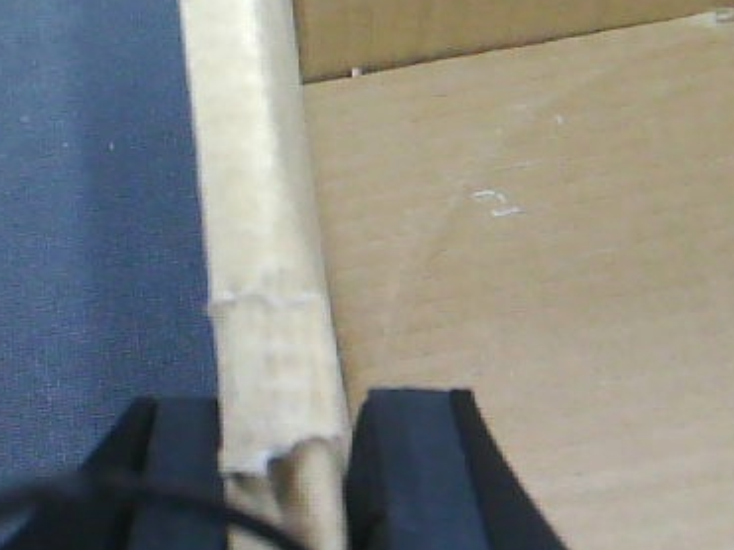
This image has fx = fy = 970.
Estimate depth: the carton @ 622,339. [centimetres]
roughly 29.7 cm
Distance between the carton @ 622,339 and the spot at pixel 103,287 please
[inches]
roughly 8.7 in
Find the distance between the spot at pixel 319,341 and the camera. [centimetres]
roughly 10.0 cm
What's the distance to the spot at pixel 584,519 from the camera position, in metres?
roughly 0.276 m
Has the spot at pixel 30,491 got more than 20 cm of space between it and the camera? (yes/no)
yes
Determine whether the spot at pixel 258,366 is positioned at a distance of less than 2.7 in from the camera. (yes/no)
no
